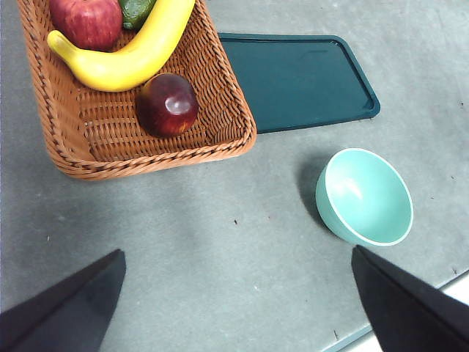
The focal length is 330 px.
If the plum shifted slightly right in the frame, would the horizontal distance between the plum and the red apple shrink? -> no
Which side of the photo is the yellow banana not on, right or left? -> right
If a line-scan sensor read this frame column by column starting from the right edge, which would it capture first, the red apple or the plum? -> the plum
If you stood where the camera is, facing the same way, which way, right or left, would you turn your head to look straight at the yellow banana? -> left
